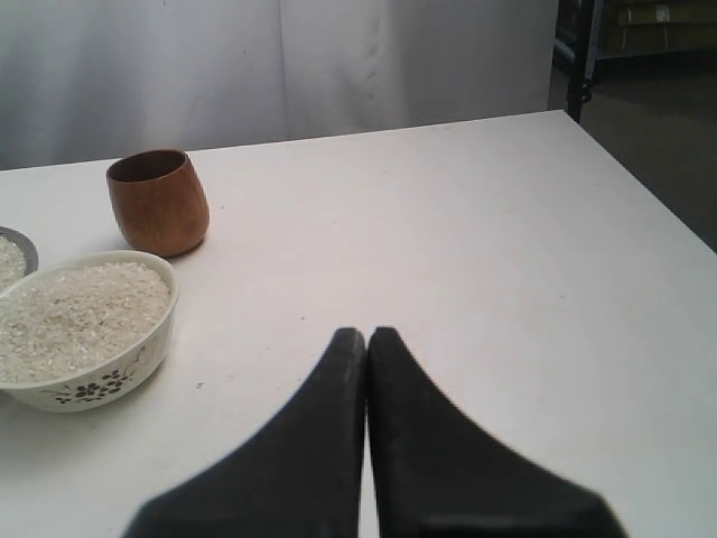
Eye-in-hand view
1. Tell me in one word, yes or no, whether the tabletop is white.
Yes
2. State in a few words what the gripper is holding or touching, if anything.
Nothing
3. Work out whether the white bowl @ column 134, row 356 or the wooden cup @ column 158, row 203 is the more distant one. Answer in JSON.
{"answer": "wooden cup"}
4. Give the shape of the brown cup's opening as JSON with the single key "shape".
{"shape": "round"}
